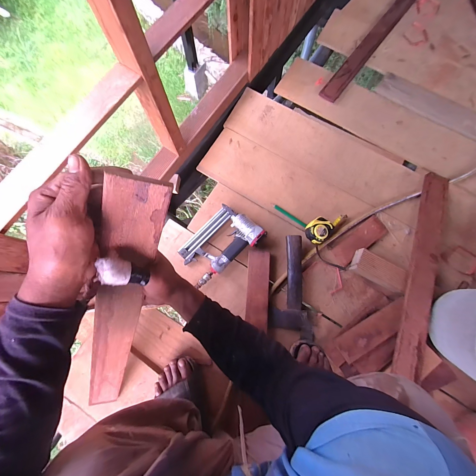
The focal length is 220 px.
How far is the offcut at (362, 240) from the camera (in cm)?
69.7
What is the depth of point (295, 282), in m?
0.630
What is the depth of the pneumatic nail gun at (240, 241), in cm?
68.1
